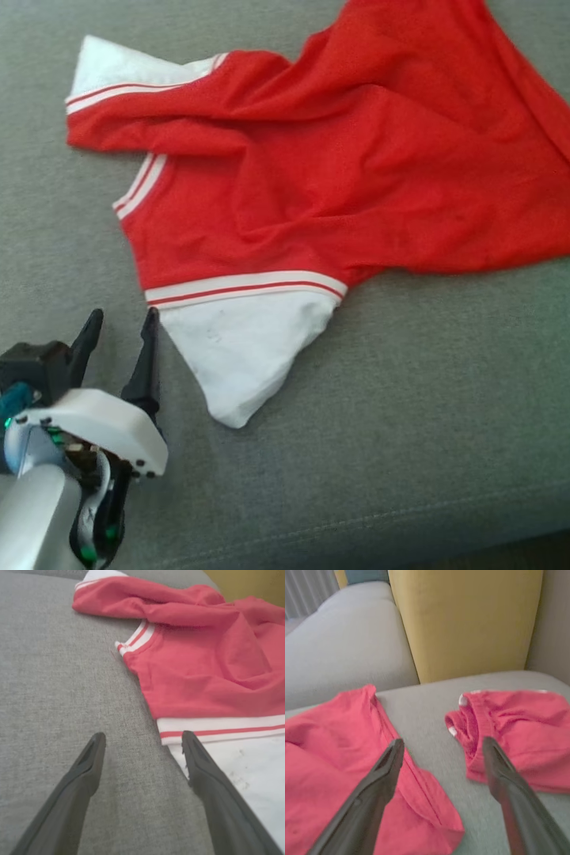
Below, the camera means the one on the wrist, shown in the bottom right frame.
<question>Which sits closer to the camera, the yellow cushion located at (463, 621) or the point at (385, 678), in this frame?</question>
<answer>That's the yellow cushion located at (463, 621).</answer>
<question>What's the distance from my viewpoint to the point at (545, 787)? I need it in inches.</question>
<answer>Looks like 7.6 inches.</answer>
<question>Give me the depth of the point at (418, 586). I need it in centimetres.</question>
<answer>The depth is 42.1 centimetres.</answer>
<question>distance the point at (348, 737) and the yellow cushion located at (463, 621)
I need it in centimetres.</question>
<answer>I'd say 34.8 centimetres.</answer>
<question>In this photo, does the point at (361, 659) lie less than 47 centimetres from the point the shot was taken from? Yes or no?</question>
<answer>no</answer>
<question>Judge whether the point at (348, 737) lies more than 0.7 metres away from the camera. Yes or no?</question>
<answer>no</answer>
